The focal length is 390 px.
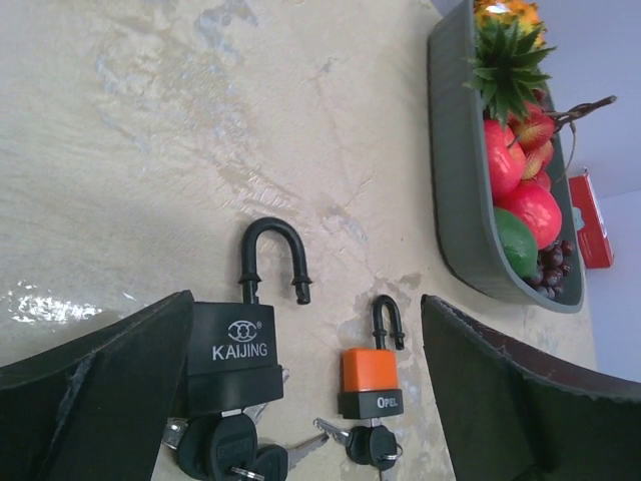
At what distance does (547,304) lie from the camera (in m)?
0.368

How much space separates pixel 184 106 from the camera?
0.706 ft

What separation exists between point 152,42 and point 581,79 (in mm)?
598

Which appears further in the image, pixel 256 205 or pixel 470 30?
pixel 470 30

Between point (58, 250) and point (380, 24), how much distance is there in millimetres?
354

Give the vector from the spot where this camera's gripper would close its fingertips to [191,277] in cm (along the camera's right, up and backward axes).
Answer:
(-6.1, 0.7, -5.0)

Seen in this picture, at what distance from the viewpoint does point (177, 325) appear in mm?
133

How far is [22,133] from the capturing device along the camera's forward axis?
0.526 ft

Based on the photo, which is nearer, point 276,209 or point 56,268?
point 56,268

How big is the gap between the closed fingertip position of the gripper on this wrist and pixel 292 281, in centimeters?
8.5

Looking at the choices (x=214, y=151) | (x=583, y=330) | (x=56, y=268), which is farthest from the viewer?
(x=583, y=330)

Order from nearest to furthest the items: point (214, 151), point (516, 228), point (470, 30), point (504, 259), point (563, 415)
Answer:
1. point (563, 415)
2. point (214, 151)
3. point (504, 259)
4. point (516, 228)
5. point (470, 30)

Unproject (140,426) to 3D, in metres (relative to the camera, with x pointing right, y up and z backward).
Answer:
(-0.051, -0.050, -0.106)

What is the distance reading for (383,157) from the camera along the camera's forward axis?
13.35 inches

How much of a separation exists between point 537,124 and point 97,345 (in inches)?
15.98

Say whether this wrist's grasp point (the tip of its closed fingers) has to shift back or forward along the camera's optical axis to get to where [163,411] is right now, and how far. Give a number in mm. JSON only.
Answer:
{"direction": "back", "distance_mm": 27}

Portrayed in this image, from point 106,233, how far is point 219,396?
8.8cm

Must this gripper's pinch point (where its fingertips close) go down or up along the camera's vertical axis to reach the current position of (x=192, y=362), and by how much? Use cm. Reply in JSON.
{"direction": "down", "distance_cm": 2.5}

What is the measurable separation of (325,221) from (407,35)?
0.887ft

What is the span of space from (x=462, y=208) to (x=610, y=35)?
0.375 metres

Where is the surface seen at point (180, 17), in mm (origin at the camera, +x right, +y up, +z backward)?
(-85, 132, -225)

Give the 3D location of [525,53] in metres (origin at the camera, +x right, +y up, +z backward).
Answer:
(0.179, 0.171, -0.348)

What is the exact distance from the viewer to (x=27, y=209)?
15.6 centimetres

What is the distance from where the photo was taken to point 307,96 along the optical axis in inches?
11.33

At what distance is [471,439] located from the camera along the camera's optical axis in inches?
3.85

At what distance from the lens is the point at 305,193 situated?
0.266m

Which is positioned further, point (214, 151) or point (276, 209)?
point (276, 209)
